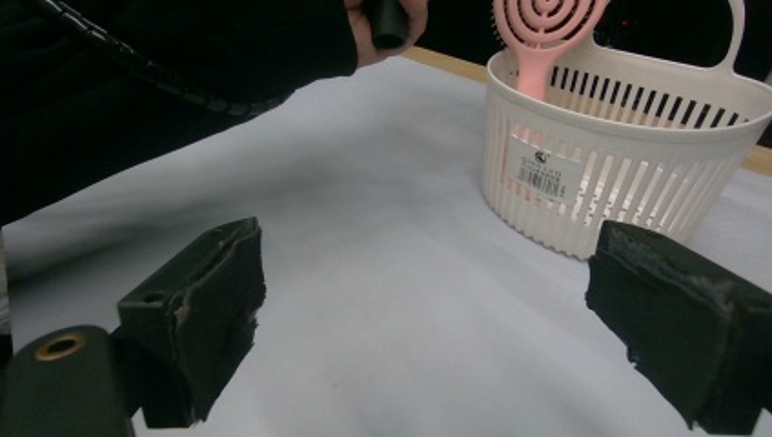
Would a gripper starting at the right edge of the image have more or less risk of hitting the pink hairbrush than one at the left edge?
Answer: More.
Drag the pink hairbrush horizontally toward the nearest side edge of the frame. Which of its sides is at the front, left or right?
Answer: Right.
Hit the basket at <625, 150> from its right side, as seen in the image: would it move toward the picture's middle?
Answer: Yes.
